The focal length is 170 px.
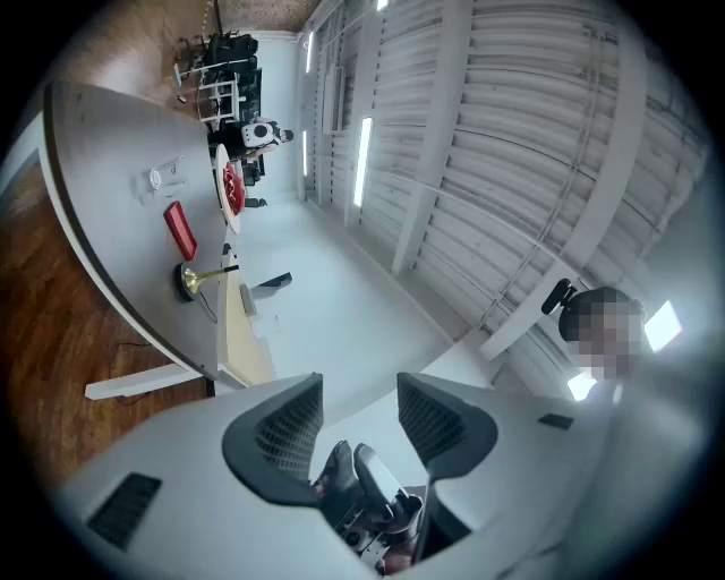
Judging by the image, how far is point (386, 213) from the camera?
3051 millimetres

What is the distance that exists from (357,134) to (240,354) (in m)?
3.71

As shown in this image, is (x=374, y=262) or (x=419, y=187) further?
(x=374, y=262)

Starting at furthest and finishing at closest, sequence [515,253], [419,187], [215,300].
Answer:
[419,187] > [515,253] > [215,300]

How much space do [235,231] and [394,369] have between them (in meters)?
2.41

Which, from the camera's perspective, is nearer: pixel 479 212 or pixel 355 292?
pixel 479 212

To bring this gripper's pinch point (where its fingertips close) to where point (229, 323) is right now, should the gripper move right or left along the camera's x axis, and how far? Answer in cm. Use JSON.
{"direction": "left", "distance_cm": 74.4}

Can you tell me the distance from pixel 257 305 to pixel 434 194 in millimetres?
2839

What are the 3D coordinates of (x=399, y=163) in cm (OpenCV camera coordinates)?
(63.0, -196.3, 239.3)

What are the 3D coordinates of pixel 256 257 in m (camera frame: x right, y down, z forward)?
(-1.992, -0.529, 2.990)

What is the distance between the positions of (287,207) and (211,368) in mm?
5657

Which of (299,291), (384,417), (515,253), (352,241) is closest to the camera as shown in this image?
(384,417)

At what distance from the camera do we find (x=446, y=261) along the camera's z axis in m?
2.24

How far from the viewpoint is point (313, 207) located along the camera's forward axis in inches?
202.57

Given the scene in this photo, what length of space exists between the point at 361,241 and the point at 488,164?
8.354 feet

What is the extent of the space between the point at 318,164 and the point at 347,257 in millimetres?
3304

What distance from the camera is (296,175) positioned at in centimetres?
504.4

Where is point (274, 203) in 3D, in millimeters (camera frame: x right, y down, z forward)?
(-2949, -2830, 5241)

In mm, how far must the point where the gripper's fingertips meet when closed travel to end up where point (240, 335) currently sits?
1189

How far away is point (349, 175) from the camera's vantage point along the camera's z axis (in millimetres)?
3123

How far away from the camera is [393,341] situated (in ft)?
6.70

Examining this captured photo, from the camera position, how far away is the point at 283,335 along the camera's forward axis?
1.92 metres

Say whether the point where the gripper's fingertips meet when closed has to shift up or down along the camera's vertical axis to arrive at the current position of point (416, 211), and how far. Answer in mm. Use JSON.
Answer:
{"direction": "up", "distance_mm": 1011}

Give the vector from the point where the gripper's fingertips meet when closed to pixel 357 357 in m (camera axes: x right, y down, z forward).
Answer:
(-0.040, 0.763, 1.736)

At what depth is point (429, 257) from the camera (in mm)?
2500

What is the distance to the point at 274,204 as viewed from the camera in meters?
5.23
